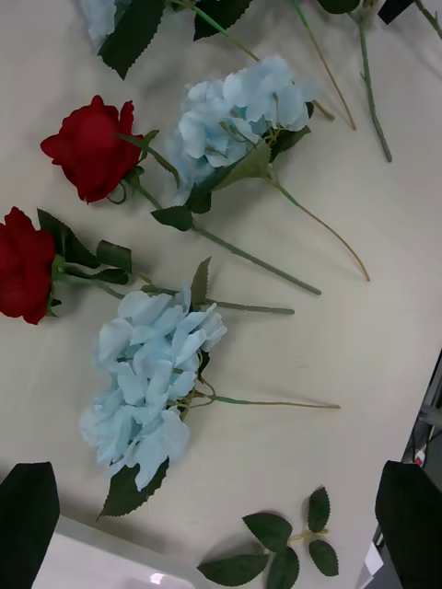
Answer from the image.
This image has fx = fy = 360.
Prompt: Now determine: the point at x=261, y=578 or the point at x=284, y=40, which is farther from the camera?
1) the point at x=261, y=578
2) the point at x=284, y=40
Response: 2) the point at x=284, y=40

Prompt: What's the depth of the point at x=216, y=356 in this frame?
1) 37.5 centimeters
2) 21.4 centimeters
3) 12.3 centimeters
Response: 1) 37.5 centimeters

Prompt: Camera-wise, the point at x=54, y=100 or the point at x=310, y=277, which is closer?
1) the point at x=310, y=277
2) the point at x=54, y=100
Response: 2) the point at x=54, y=100

